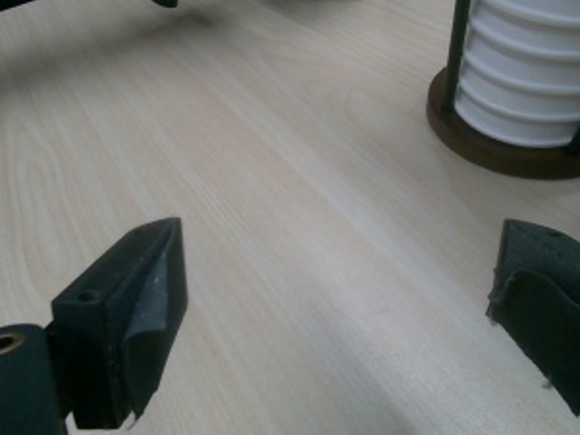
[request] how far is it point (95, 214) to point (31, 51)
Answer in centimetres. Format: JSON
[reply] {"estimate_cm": 22.8}
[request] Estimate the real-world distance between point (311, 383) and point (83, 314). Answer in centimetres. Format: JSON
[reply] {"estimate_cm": 11.2}
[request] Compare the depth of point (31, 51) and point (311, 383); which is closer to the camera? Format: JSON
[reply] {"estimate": "point (311, 383)"}
